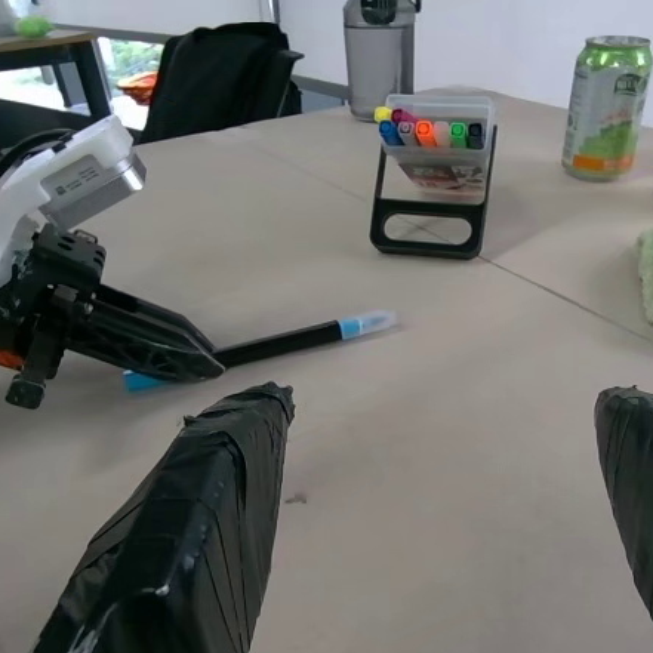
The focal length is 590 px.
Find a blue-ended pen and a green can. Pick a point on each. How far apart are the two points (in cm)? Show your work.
Blue-ended pen: pixel (375, 322), depth ≈ 32.3 cm
Green can: pixel (615, 65), depth ≈ 45.7 cm
Difference in the image plane ≈ 28.1 cm
Depth difference = 45.7 - 32.3 = 13.4 cm
Total distance = √(difference in the image plane² + depth difference²) = √(28.1² + 13.4²) = 31.1 cm
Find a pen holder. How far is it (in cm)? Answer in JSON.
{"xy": [453, 176], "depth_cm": 41.0}
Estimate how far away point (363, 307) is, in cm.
34.4
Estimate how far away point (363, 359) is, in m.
0.302
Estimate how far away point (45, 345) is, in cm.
23.6
